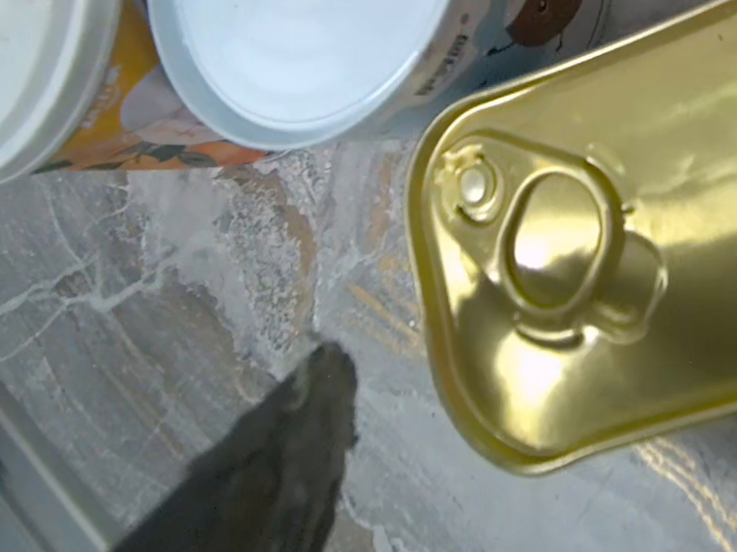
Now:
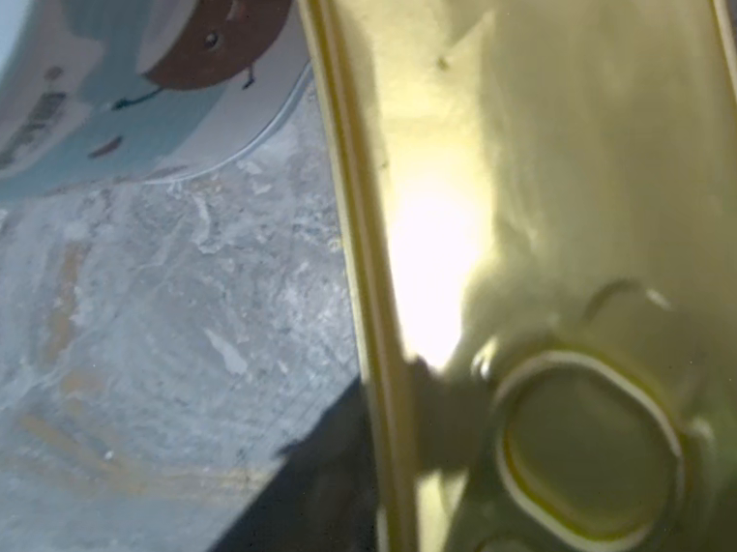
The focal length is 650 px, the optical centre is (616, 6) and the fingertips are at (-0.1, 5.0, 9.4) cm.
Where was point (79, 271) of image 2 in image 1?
[393, 176]
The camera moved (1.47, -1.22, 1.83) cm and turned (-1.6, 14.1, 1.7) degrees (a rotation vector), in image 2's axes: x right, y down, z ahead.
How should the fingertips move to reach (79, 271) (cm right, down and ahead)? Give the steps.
Same point in image 1: (393, 176)
Lens distortion: small
Corrected for the turn = (393, 176) rotated by (1.6, -14.1, -1.7) degrees = (202, 187)
Disparity in x = 202 - 79 = 123 px
Pixels from centre = 202 - 616 = -414 px
Depth = (focal length * move right - pixels from centre * move ahead) / disparity = (650 * 1.47 - (-414) * 1.83) / 123 = (955.5 - (-757.62)) / 123 = 1713.12 / 123 = 13.9 cm
Right of the camera ~ -11.5 cm
Down from the camera ~ 5.3 cm
Offset = (right, down, depth) - fingertips = (-11.5, 5.3, 13.9) - (-0.1, 5.0, 9.4) = (-11.4, 0.3, 4.5) cm
Between the fingers? no
